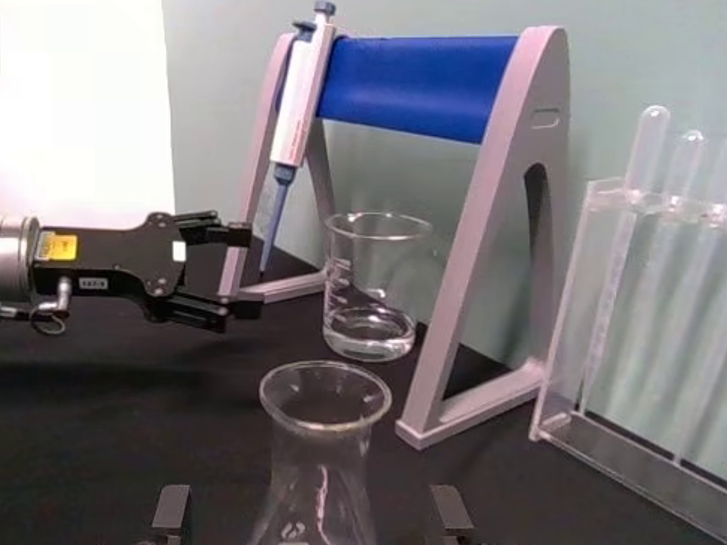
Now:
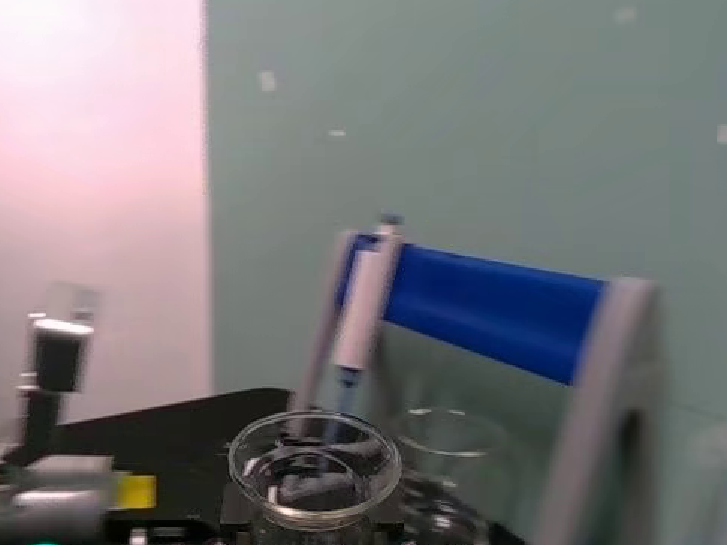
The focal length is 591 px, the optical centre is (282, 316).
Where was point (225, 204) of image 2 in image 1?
[179, 40]
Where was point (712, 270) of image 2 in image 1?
[631, 34]
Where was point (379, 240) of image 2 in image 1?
[312, 29]
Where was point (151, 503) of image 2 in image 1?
[74, 256]
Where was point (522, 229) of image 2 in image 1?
[460, 20]
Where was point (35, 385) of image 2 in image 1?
out of view
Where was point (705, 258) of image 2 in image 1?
[625, 22]
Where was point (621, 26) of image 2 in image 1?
out of view
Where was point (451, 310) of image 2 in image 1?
[379, 93]
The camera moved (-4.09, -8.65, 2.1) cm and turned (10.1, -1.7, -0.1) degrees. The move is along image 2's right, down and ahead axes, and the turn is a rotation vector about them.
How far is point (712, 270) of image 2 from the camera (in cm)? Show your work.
Match in image 1: (631, 34)
Lens distortion: small
Without the rotation = (631, 34) rotated by (-10.1, 1.7, 0.1) degrees = (632, 150)
Shift in y = 150 - 270 = -120 px
Pixels from centre = 150 - 316 = -166 px
Depth = (focal length * move down - pixels from centre * move ahead) / shift = (591 * (-8.65) - (-166) * 2.1) / (-120) = (-5112.15 - (-348.6)) / (-120) = -4763.55 / (-120) = 39.7 cm
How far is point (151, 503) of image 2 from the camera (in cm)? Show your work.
Match in image 1: (74, 256)
Lens distortion: small
Without the rotation = (74, 256) rotated by (-10.1, 1.7, 0.1) degrees = (94, 360)
Shift in y = 360 - 503 = -143 px
Pixels from centre = 360 - 316 = 44 px
Depth = (focal length * move down - pixels from centre * move ahead) / shift = (591 * (-8.65) - 44 * 2.1) / (-143) = (-5112.15 - 92.4) / (-143) = -5204.55 / (-143) = 36.4 cm
